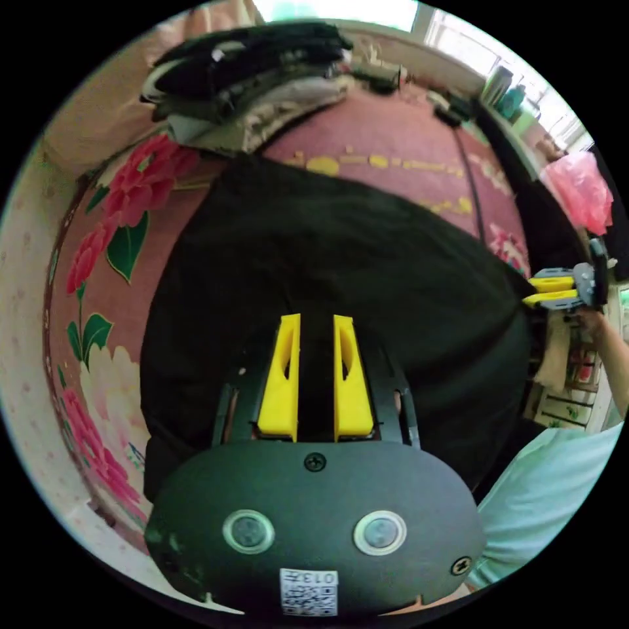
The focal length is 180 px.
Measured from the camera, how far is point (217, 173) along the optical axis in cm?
20.2

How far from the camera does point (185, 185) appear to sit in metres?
0.199

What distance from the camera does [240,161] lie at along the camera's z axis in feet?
0.670
